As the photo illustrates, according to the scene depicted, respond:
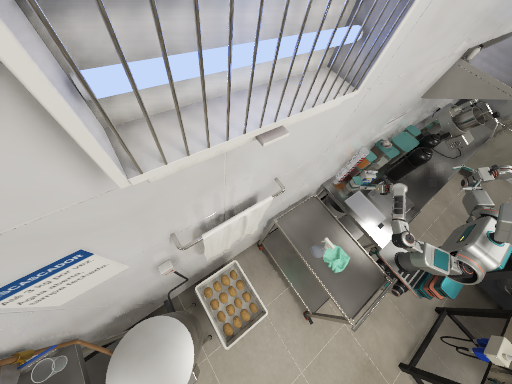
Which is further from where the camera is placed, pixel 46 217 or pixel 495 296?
pixel 495 296

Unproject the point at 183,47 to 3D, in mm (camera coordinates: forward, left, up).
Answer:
(236, 90, 179)

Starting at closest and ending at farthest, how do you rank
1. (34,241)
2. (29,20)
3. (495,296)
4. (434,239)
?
1. (29,20)
2. (34,241)
3. (495,296)
4. (434,239)

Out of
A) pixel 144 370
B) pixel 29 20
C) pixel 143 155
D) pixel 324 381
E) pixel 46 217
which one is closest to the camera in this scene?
pixel 29 20

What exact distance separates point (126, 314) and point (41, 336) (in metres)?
0.582

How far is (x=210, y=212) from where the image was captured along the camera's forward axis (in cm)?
73.7

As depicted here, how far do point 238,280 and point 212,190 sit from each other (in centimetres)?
110.2

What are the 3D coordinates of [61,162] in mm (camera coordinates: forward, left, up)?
(273, 279, 42)

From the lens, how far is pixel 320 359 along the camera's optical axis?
1.783 m

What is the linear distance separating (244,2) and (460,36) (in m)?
1.199

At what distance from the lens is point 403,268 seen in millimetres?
1728

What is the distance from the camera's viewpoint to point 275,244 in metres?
2.034

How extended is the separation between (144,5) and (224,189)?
49.7 cm

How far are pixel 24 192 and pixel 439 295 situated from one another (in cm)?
230.8

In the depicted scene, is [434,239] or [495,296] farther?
[434,239]

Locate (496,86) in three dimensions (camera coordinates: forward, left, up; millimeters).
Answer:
(1057, -1333, 585)

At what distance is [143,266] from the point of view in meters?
0.765

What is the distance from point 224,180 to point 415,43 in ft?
2.581

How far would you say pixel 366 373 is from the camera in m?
1.784

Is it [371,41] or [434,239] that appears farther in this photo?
[434,239]

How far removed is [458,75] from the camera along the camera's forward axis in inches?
45.33

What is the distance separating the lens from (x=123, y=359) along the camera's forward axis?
0.885 meters

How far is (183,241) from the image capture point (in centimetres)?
80.9
